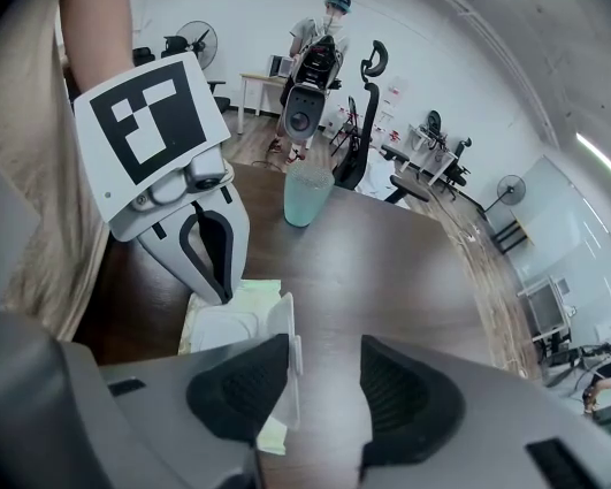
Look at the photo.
**Question:** How far into the scene is the point at 229,116, counting from the camera (cm)? Digits only.
**Answer:** 237.6

**Question:** What's the distance between the point at 254,183 and the point at 229,116 (cm)? Digits only.
**Answer:** 300.6

**Question:** Using depth, how far is the point at 270,138 from the point at 471,346 (cm)? Digits only.
**Answer:** 270.8

**Question:** Does the point at 289,284 lie farther from the camera than the point at 369,375?
**Answer:** yes

**Question:** In this picture, how far from the camera is the point at 425,184 (cm)? Digits only.
**Answer:** 281.7

